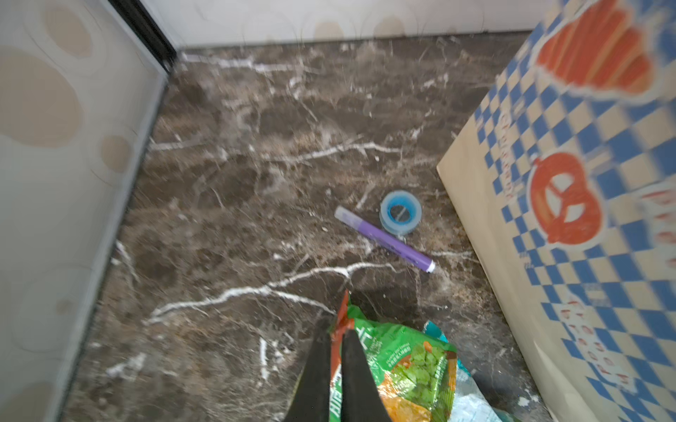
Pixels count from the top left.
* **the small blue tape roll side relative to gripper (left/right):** right
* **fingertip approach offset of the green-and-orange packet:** 6.5 centimetres
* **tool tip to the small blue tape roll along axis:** 20.7 centimetres
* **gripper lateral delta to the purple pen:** 5.9 centimetres right
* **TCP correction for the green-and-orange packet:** 6.4 centimetres right and 11.5 centimetres down
